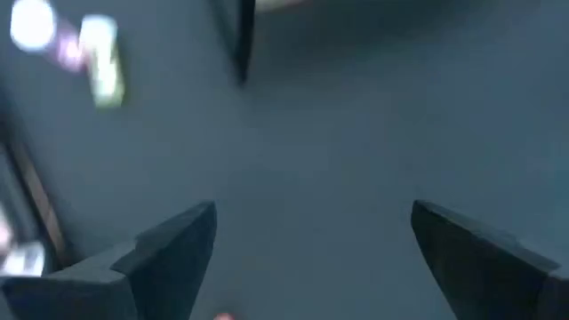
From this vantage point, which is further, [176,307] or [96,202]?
[96,202]

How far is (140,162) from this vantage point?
27.5 cm

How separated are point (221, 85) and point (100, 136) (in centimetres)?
12.4

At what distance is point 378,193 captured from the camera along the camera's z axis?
31.4cm

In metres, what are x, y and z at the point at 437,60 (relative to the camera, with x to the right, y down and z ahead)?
(0.174, -0.118, 0.329)

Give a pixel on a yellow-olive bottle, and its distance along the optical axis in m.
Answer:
(101, 61), 0.260 m

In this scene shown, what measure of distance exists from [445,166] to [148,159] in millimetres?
319

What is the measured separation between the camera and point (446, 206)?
32.7cm

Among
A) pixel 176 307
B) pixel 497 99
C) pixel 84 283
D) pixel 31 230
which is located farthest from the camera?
pixel 497 99

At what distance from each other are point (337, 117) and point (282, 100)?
6.2 cm

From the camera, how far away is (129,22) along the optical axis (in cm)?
27.7

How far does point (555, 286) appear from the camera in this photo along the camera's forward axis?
2.11 inches

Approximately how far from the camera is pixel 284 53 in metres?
0.301

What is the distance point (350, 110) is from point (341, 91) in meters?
0.023

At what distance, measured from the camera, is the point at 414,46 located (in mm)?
325

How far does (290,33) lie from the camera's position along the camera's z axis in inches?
11.92

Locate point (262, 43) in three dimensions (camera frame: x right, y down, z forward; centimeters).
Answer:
(-2.5, -12.4, 29.8)
